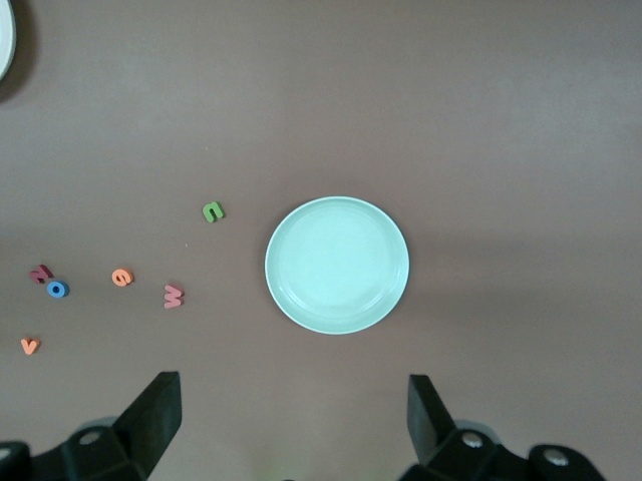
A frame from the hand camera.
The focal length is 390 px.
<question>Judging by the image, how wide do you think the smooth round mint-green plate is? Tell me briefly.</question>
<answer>19.9 cm, roughly.</answer>
